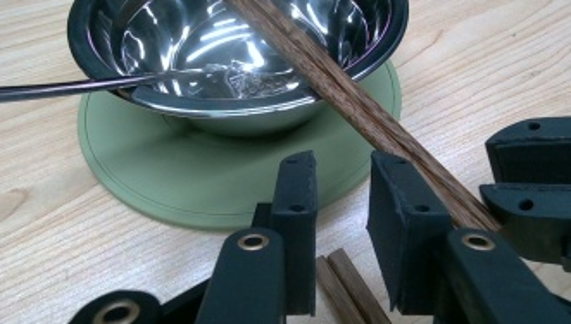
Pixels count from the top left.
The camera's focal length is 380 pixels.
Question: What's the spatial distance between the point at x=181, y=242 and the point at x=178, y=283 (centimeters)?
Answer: Roughly 1.7 cm in a straight line.

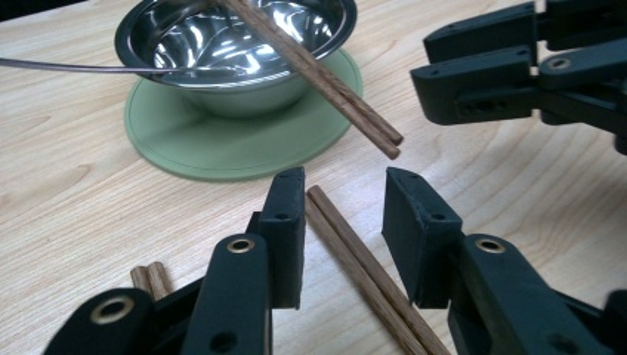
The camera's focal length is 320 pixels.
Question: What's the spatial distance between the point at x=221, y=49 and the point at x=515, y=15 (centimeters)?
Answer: Roughly 17.2 cm in a straight line.

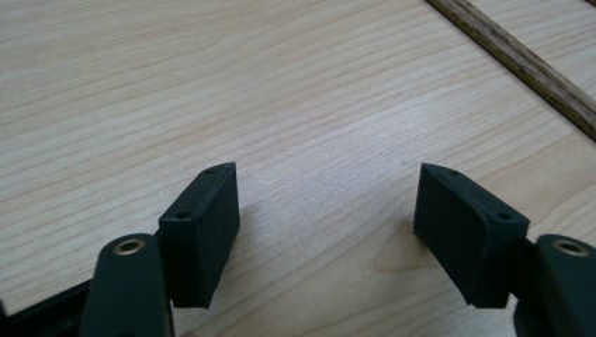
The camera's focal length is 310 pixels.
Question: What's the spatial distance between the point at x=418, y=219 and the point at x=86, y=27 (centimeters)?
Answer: Roughly 18.7 cm in a straight line.

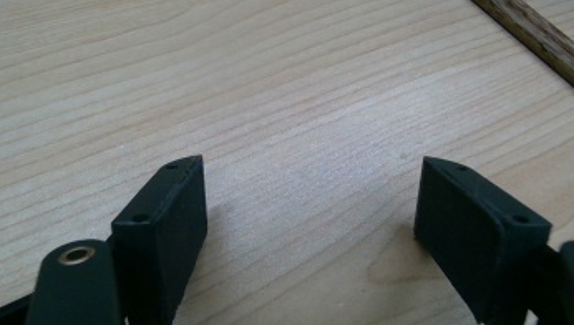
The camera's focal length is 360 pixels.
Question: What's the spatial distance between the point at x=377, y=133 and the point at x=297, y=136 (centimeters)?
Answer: Roughly 2.8 cm in a straight line.

